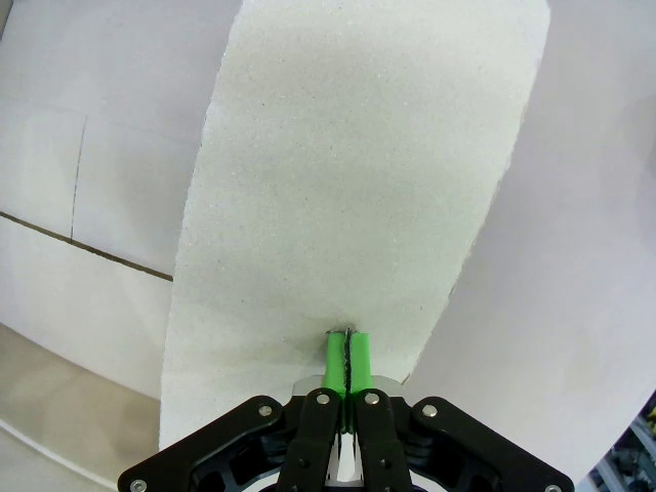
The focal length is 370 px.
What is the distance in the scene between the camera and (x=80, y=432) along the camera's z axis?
0.723 ft

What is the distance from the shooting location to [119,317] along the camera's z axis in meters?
0.256

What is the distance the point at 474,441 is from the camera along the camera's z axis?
0.274ft

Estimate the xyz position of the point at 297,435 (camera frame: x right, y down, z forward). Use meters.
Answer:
(-0.008, 0.046, 0.087)

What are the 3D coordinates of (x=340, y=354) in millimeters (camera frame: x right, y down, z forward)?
(4, 35, 129)

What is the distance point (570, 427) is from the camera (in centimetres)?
30.0

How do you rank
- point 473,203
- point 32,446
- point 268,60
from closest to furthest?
point 268,60 < point 473,203 < point 32,446

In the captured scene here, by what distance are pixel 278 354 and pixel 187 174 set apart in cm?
14.0

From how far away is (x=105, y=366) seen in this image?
0.896 feet

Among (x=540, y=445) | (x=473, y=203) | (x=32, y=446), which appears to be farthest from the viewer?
(x=540, y=445)

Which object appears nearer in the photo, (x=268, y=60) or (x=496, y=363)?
(x=268, y=60)

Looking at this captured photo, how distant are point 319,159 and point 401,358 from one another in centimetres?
8.5

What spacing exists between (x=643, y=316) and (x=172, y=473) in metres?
0.378

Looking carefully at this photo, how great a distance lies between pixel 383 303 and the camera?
0.453ft

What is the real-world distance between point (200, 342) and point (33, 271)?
22.7 cm

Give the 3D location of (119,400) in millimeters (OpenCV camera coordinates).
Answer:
(-178, 123, 266)

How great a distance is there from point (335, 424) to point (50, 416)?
0.884 feet

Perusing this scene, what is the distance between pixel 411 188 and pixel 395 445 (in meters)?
0.081

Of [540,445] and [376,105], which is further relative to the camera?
[540,445]

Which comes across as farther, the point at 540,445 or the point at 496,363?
the point at 540,445

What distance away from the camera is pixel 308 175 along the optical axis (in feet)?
0.376

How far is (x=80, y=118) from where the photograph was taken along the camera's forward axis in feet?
0.672

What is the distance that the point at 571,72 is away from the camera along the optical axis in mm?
192
